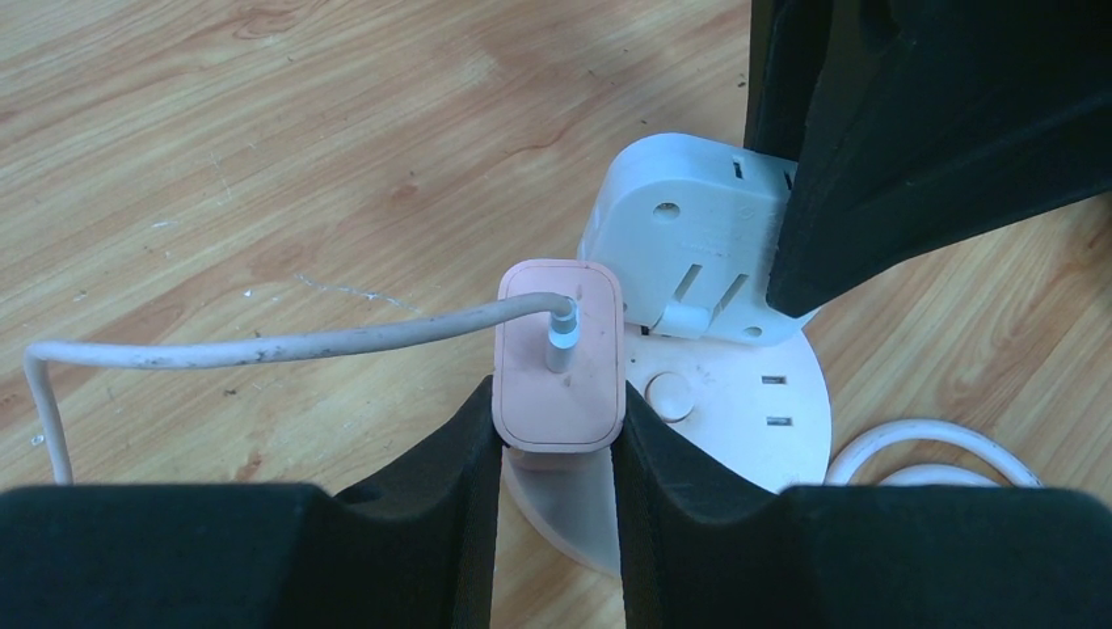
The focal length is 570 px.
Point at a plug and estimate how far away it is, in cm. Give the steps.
Pixel: (557, 409)
Opposite edges: (558, 260), (558, 452)
Size in the image = 452 - 260 = 192 px
Physical size ≈ 4.2 cm
Depth = focal length · physical size / size in the image = 570 · 4.2 / 192 = 12.5 cm
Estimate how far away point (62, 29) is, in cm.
21.3
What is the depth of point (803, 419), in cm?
16.5
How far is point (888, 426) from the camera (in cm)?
19.9
